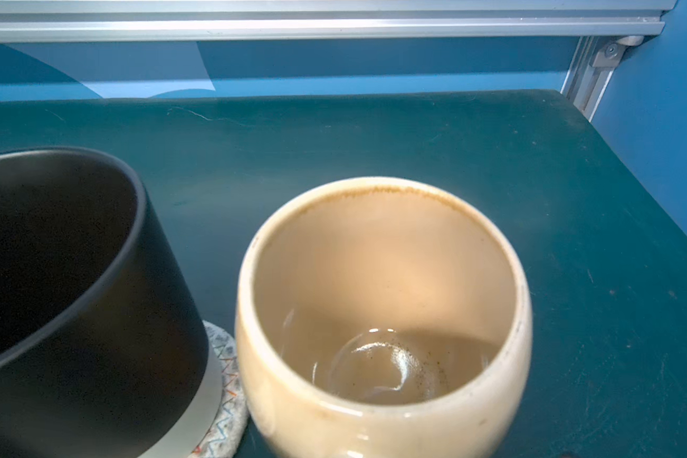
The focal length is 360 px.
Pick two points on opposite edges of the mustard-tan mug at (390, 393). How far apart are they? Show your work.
Actual size ≈ 7.8 cm
Edge pixels: (251, 410), (526, 377)
Size in pixels = sqrt((526 - 251)^2 + (410 - 377)^2) = 277 px
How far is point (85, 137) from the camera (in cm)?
32.0
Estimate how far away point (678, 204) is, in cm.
30.5
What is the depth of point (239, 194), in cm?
28.1
